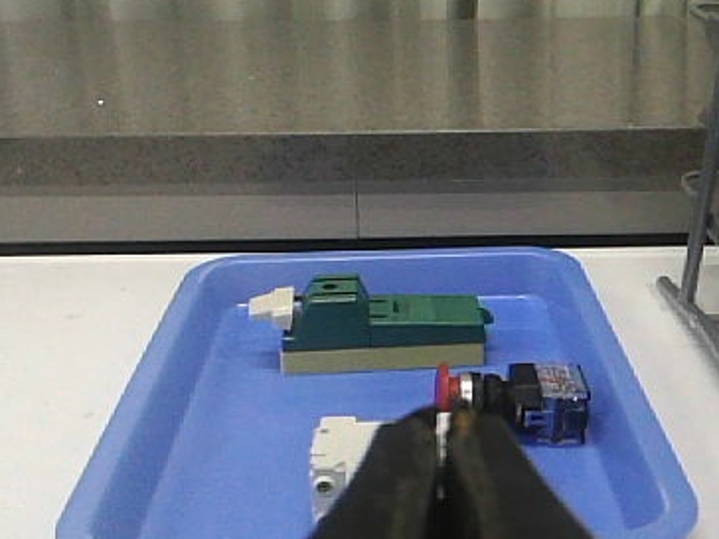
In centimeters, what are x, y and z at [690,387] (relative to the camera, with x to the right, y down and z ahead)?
(18.9, 6.8, 54.1)

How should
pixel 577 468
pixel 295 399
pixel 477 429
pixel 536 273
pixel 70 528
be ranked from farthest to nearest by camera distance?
pixel 536 273 → pixel 295 399 → pixel 577 468 → pixel 70 528 → pixel 477 429

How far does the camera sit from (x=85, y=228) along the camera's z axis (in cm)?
77.4

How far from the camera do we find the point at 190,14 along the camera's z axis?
1.30m

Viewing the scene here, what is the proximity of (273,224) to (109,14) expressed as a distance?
642 millimetres

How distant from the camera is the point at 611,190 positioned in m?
0.73

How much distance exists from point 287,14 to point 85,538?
100.1 cm

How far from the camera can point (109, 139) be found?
740mm

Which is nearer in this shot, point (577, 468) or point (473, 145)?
point (577, 468)

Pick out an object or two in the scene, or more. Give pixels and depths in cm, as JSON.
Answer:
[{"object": "button", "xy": [514, 397], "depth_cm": 48.3}, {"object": "blue tray", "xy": [162, 461], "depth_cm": 48.6}]

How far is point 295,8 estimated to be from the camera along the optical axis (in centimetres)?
129.1

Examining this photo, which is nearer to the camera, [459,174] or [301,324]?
[301,324]

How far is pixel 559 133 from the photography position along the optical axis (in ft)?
2.35

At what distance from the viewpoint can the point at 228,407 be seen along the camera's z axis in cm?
54.0

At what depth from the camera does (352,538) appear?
3.56 inches

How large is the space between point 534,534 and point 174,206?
2.283ft

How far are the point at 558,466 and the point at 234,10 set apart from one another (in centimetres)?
92.6

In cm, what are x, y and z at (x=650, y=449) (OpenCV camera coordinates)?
(13.1, 8.1, 43.0)
